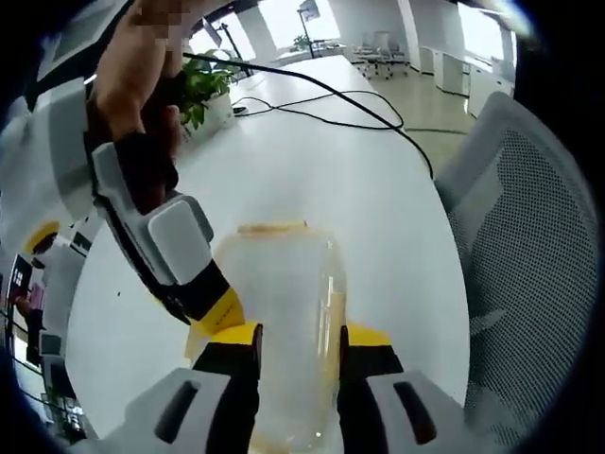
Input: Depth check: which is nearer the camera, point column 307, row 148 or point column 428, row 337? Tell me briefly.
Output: Point column 428, row 337 is closest.
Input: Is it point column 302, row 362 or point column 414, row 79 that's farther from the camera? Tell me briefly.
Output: Farther: point column 414, row 79
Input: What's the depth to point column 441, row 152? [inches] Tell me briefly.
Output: The depth is 48.9 inches.
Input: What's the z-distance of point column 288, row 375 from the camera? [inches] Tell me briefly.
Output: I'd estimate 6.1 inches.
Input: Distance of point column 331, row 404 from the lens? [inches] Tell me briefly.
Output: Estimated at 5.2 inches.
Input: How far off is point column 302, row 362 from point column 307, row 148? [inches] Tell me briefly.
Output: Straight line: 13.2 inches.
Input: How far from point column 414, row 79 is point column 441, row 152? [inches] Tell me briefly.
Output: ~92.4 inches
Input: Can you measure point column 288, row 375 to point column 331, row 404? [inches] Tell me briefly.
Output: Estimated: 2.0 inches.
